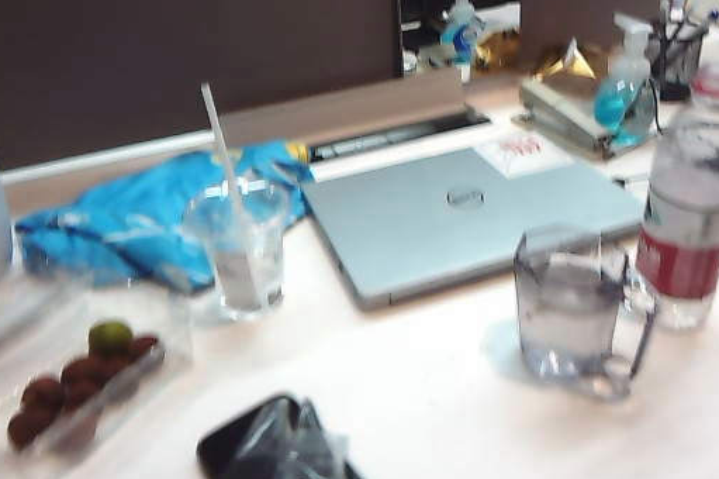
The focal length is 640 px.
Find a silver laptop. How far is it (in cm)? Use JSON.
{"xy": [412, 228], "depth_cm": 66.1}
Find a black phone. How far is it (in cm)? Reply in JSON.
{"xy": [215, 451], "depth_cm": 45.7}
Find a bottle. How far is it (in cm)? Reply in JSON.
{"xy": [700, 169], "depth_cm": 46.7}
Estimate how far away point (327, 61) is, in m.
0.930
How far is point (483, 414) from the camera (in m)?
0.480
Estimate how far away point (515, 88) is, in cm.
102.2
